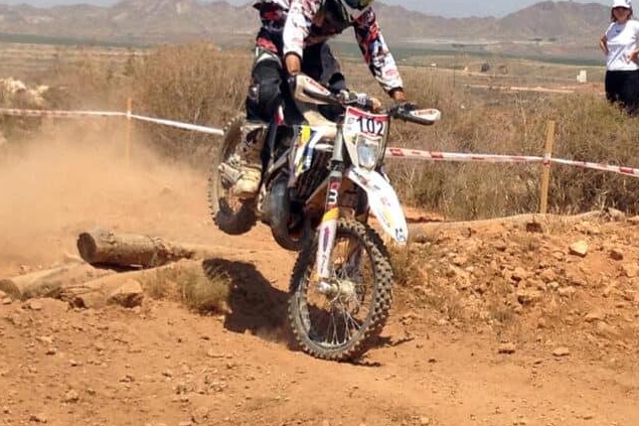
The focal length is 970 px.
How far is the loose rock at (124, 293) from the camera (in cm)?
628.5
